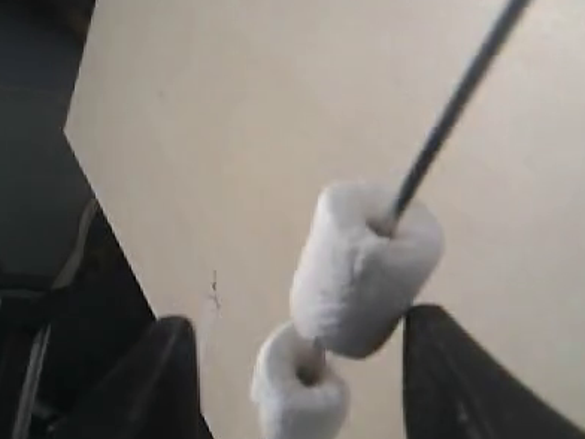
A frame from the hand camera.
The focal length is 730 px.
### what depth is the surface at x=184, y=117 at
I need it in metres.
0.519

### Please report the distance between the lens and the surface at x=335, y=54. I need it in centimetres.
36.7

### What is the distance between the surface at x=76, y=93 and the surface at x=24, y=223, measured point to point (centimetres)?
82.4

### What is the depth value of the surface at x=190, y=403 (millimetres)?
113

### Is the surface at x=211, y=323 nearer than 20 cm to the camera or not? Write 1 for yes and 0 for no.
0

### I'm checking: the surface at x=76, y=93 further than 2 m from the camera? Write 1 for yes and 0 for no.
0

